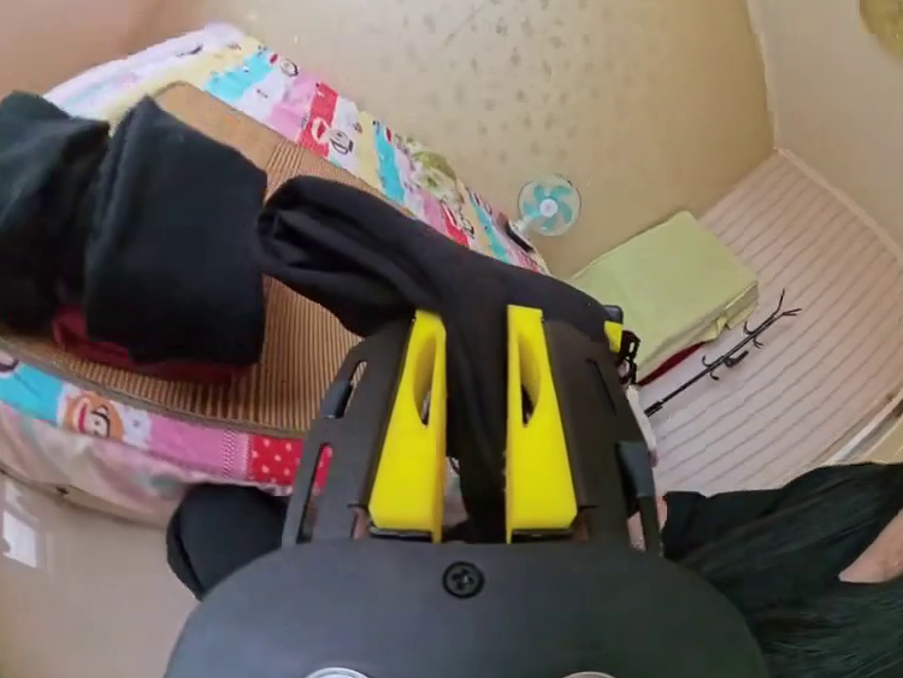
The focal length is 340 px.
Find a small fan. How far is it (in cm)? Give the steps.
Position in the image: (548, 205)
Endpoints: (518, 207), (580, 207)
Apparent size = 580 - 518 = 62 px
True size ≈ 39.3 cm
Depth = focal length * true size / apparent size = 340 * 39.3 / 62 = 215.5 cm
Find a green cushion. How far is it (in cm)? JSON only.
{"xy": [667, 286], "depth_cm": 244.2}
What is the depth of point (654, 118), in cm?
200.0
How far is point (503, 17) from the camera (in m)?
1.368
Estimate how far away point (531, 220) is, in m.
2.087
